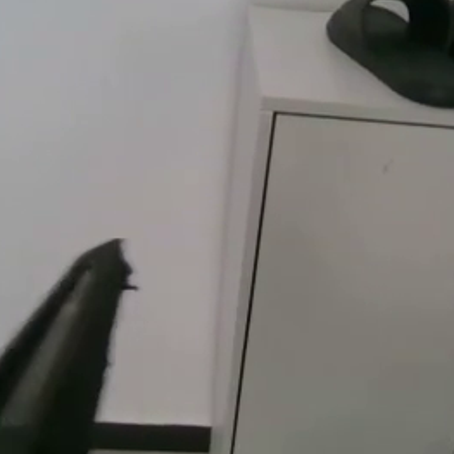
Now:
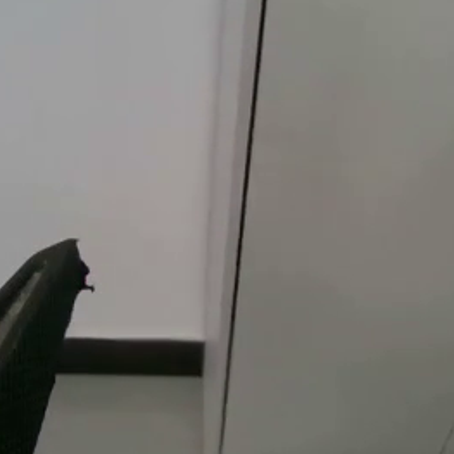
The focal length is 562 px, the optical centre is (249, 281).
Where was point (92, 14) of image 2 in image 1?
[125, 195]
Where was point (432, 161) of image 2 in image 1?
[382, 381]
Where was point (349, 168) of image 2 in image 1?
[320, 387]
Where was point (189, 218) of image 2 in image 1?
[199, 335]
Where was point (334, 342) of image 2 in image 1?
out of view
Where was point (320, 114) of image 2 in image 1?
[298, 361]
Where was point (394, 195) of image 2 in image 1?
[354, 400]
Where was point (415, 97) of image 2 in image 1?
[368, 349]
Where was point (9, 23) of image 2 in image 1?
[57, 201]
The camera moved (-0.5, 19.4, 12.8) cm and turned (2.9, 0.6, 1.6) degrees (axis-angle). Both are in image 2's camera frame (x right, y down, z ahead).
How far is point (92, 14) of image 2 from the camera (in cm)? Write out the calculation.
In image 1: (125, 195)
Lens distortion: small
With the camera's turn undone = (125, 195) rotated by (-2.9, -0.6, -1.6) degrees = (118, 227)
Disparity in y = 227 - 14 = 213 px
Pixels from centre = 227 - 281 = -54 px
Depth = (focal length · move down - pixels from centre · move ahead) / disparity = (562 · 19.4 - (-54) · 12.8) / 213 = (10902.8 - (-691.2)) / 213 = 11594 / 213 = 54.4 cm
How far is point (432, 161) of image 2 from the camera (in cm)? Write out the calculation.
In image 1: (382, 381)
Lens distortion: small
With the camera's turn undone = (382, 381) rotated by (-2.9, -0.6, -1.6) degrees = (380, 407)
Disparity in y = 407 - 161 = 246 px
Pixels from centre = 407 - 281 = 126 px
Depth = (focal length · move down - pixels from centre · move ahead) / disparity = (562 · 19.4 - 126 · 12.8) / 246 = (10902.8 - 1612.8) / 246 = 9290 / 246 = 37.8 cm
